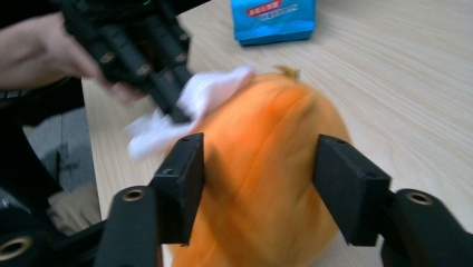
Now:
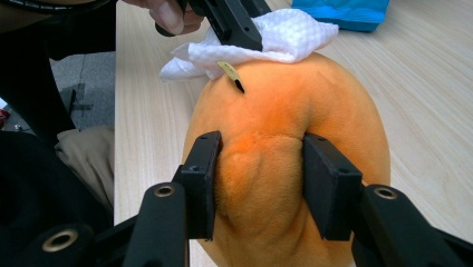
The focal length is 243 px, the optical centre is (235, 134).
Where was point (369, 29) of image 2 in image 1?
[306, 36]
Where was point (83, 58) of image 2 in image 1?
[61, 118]
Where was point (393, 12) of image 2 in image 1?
[323, 17]
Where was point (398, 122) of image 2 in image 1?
[345, 112]
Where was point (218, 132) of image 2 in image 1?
moved
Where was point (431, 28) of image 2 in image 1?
[357, 23]
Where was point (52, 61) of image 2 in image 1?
[29, 130]
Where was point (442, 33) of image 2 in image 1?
[367, 26]
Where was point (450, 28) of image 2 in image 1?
[372, 20]
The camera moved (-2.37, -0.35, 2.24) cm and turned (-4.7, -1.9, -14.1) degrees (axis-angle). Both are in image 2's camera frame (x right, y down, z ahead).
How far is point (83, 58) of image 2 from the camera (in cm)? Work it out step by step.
Match in image 1: (61, 118)
Lens distortion: small
Corrected for the turn = (61, 118) rotated by (4.7, 1.9, 14.1) degrees = (82, 58)
Shift in x = 82 - 83 = -1 px, too small to triangulate
Depth: about 153.1 cm
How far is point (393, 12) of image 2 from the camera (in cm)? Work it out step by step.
Match in image 1: (323, 17)
Lens distortion: small
Corrected for the turn = (323, 17) rotated by (4.7, 1.9, 14.1) degrees = (366, 18)
Shift in x = 366 - 393 = -27 px
Pixels from centre = 366 - 235 = 131 px
Depth = (focal length * move right - pixels from centre * move ahead) / shift = (243 * (-2.37) - 131 * 2.24) / (-27) = (-575.91 - 293.44) / (-27) = -869.35 / (-27) = 32.2 cm
